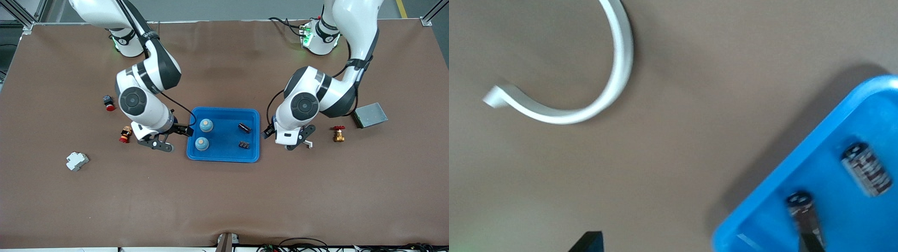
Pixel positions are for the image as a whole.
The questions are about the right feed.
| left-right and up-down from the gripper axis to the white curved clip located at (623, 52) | 3 inches to the left, 5 inches up |
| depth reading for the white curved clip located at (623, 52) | 12 inches |
